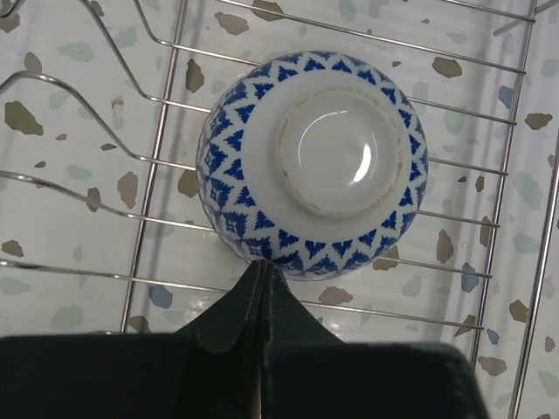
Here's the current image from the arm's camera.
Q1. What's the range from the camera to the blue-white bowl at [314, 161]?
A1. Approx. 125 mm.

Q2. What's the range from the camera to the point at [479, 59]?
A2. Approx. 217 mm.

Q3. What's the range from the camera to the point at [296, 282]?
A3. Approx. 208 mm.

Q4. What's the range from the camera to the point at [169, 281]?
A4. Approx. 201 mm.

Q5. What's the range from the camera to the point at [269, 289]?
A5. Approx. 108 mm.

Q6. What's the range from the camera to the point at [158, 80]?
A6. Approx. 200 mm.

